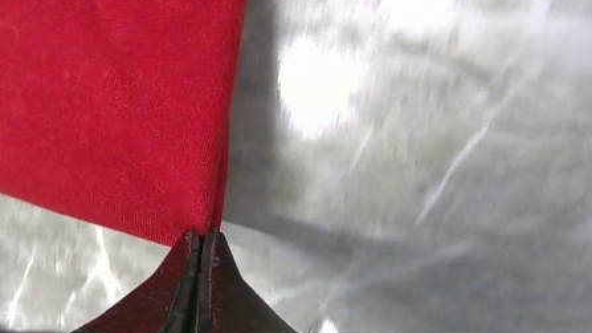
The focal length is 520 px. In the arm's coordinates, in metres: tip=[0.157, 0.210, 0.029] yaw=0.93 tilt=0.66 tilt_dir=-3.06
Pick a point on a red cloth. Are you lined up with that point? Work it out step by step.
Red cloth: pixel (21, 28)
Going straight down, the gripper lands at: (236, 214)
Error right in the image ≈ -0.079 m
Error up in the image ≈ 0.054 m
Image right, in the arm's axes = (cos(yaw), sin(yaw)) = (cos(0.93), sin(0.93)) = (0.598, 0.802)
Image up, in the arm's axes = (-sin(yaw), cos(yaw)) = (-0.802, 0.598)
Move = error right × image right + error up × image up = -0.079 × (0.598, 0.802) + 0.054 × (-0.802, 0.598) = (-0.091, -0.031) m
New position = tip + move = (0.157, 0.210) + (-0.091, -0.031) = (0.066, 0.179) m
Length of the move = √((-0.091)² + (-0.031)²) = 0.096 m
Lined up (within 0.02 m)? 0.096 ≥ 0.02, so no
